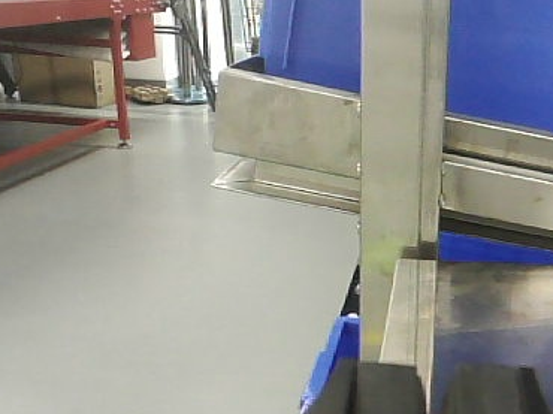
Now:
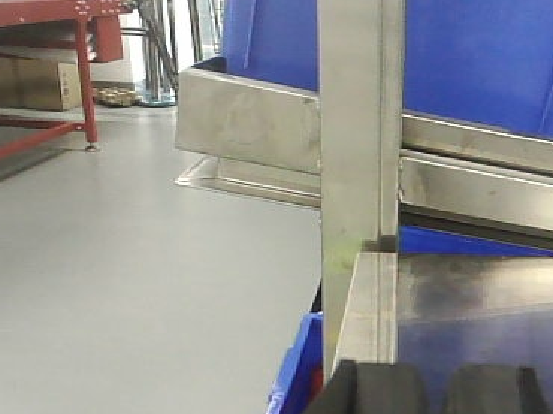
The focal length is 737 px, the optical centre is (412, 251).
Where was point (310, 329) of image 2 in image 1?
[342, 333]
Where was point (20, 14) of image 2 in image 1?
[56, 12]
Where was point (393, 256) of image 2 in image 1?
[433, 264]
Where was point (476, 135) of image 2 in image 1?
[520, 139]
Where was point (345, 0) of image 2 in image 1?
out of view
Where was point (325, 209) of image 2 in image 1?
[364, 214]
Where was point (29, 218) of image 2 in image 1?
[63, 215]
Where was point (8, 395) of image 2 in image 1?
[40, 391]
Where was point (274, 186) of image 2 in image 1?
[311, 189]
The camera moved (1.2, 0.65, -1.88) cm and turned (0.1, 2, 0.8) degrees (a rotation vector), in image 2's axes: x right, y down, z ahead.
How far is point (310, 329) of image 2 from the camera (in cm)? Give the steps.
In image 1: (342, 333)
Lens distortion: small
Without the rotation = (342, 333) rotated by (-0.1, -2, -0.8) degrees = (317, 336)
Parallax in x = 317 - 310 = 7 px, too small to triangulate
Depth by eye ≈ 99.5 cm
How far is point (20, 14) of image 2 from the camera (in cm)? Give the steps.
In image 1: (56, 12)
Lens distortion: small
Without the rotation = (56, 12) rotated by (-0.1, -2, -0.8) degrees = (21, 14)
Parallax in x = 21 - 20 = 1 px, too small to triangulate
Depth by eye ≈ 257.8 cm
